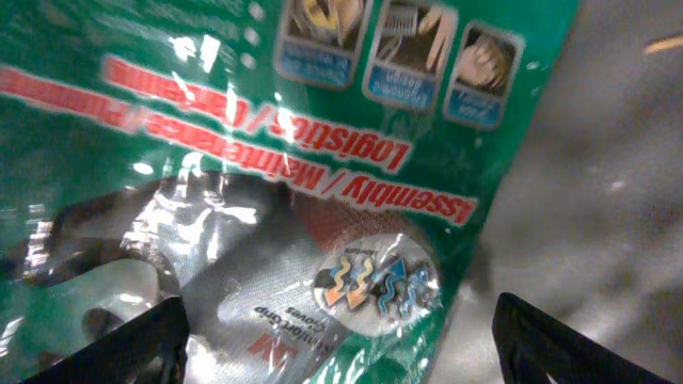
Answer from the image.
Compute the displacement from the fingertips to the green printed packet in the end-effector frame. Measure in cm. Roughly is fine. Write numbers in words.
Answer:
right by zero centimetres, up by six centimetres and forward by one centimetre
